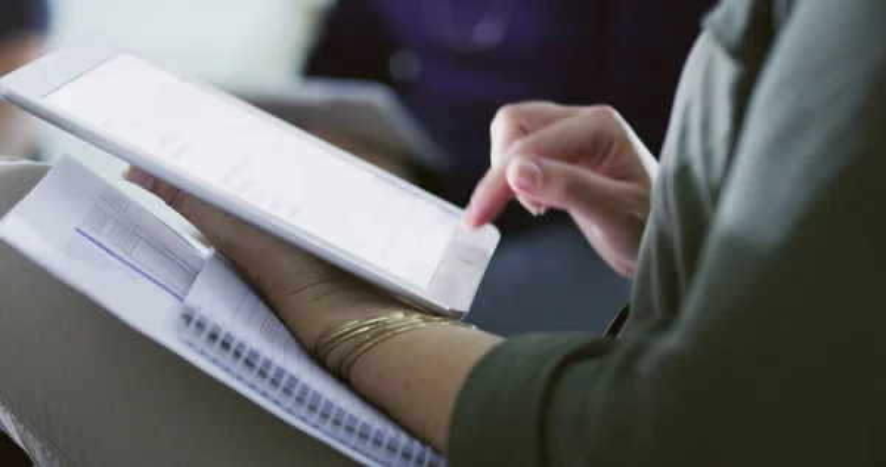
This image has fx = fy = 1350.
- Is it the case that the gold bracelet at x=383, y=337 is closer to the camera than the tablet screen?
- yes
- Report the depth value at point x=586, y=346.
- 51.7 cm
- What is the distance between the camera and point x=739, y=229?
- 47.4 cm
- Work out which of point x=858, y=265 and point x=626, y=204 is closer to the camera.
- point x=858, y=265
- Distance from the gold bracelet at x=383, y=337 to the tablet screen at x=263, y=164?
- 14.6 cm
- Please estimate how far point x=858, y=265 lies from point x=739, y=229.
- 4.2 cm
- How much distance lies between point x=626, y=204 and point x=586, y=346, point to point?
- 18.7 cm
